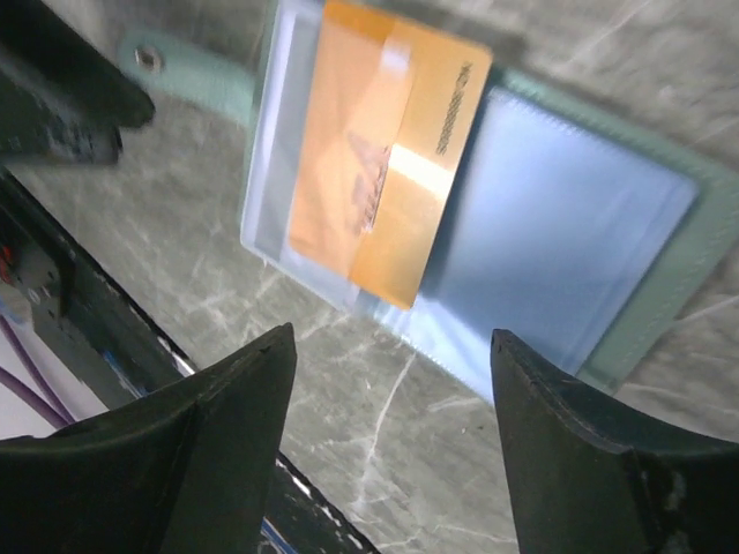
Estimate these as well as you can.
**Question:** Left/right offset of the orange-yellow credit card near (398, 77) with respect to the end effector?
**Answer:** 0.1 in right.

**Question:** How far off is the orange-yellow credit card from whoever took this picture?
**Answer:** 5.6 in.

